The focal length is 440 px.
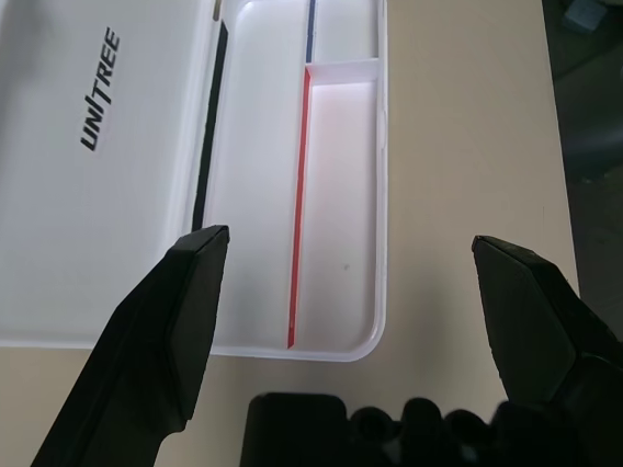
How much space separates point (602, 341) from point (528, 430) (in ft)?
0.084

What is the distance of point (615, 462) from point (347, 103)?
6.91 inches

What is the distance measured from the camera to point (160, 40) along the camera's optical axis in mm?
202

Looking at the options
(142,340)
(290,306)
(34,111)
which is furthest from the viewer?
(290,306)

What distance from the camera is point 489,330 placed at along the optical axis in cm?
10.8

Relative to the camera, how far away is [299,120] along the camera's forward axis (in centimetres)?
21.0

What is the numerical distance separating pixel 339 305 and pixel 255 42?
0.482 feet

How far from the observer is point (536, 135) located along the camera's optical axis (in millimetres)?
186

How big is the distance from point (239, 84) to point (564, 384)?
0.650 ft

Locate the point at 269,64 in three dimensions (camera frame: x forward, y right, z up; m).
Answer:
(0.223, -0.022, 0.088)

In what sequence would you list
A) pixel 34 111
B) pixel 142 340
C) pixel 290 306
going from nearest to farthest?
pixel 142 340
pixel 34 111
pixel 290 306

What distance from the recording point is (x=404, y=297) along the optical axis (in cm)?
17.8

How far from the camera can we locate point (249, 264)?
19.3cm

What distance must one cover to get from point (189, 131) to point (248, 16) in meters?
0.078

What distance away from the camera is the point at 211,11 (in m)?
0.229

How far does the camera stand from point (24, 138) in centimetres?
14.4

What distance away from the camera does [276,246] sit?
194mm

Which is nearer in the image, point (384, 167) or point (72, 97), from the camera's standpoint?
point (72, 97)

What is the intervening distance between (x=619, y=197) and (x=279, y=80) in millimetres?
884

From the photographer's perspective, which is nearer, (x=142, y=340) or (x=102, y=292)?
(x=142, y=340)

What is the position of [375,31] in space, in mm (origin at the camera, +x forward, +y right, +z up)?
(218, 33, 103)

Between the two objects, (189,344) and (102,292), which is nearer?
(189,344)

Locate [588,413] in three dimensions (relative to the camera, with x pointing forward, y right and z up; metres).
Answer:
(0.073, 0.048, -0.031)
